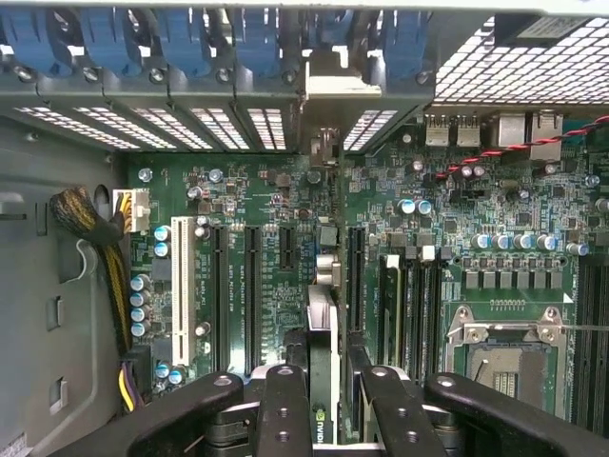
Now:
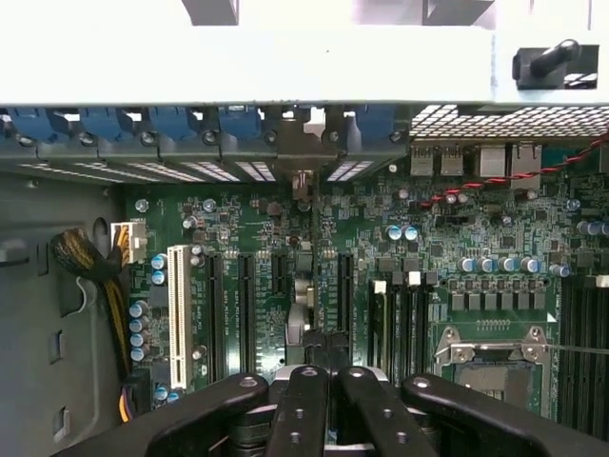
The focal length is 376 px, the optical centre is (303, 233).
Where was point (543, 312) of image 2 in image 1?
[560, 293]
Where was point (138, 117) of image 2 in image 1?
[147, 52]
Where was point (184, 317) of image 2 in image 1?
[187, 291]
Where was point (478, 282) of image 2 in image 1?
[492, 260]
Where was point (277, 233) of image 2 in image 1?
[285, 206]
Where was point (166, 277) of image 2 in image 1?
[169, 249]
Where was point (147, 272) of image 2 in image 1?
[150, 245]
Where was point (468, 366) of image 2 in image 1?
[482, 346]
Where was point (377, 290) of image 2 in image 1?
[389, 265]
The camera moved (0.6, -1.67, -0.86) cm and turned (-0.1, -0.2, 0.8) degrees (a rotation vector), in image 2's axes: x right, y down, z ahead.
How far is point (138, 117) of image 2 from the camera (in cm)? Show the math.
In image 1: (147, 52)
Lens distortion: small
With the camera's turn undone = (147, 52) rotated by (0.1, 0.2, -0.8) degrees = (146, 54)
Disparity in y = 54 - 117 = -63 px
Pixels from centre = 54 - 233 = -179 px
Depth = (focal length * move down - pixels from centre * move ahead) / disparity = (376 * (-1.67) - (-179) * (-0.86)) / (-63) = (-627.92 - 153.94) / (-63) = -781.86 / (-63) = 12.4 cm
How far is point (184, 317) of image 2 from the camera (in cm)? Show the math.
In image 1: (187, 291)
Lens distortion: small
With the camera's turn undone = (187, 291) rotated by (0.1, 0.2, -0.8) degrees = (189, 292)
Disparity in y = 292 - 317 = -25 px
Pixels from centre = 292 - 233 = 59 px
Depth = (focal length * move down - pixels from centre * move ahead) / disparity = (376 * (-1.67) - 59 * (-0.86)) / (-25) = (-627.92 - (-50.74)) / (-25) = -577.18 / (-25) = 23.1 cm
